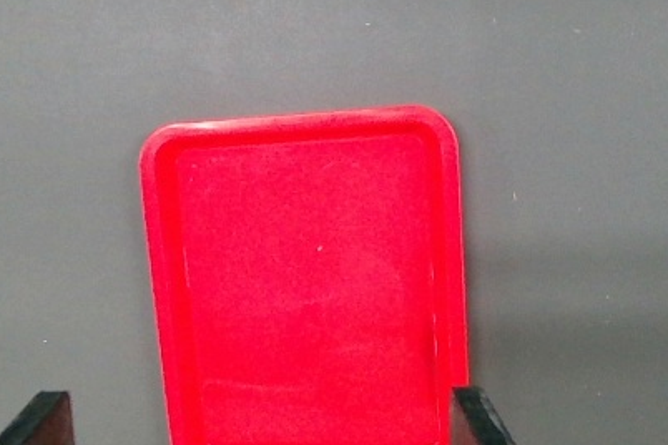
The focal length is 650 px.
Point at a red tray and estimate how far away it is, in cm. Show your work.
Location: (304, 231)
Endpoints: (156, 311), (464, 295)
Apparent size = √((464 - 156)² + (311 - 295)²) = 308 px
Real size ≈ 26.9 cm
Depth = focal length × real size / apparent size = 650 × 26.9 / 308 = 56.8 cm
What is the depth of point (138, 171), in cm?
57.6
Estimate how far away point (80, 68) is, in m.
0.57
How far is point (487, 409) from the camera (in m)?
0.14
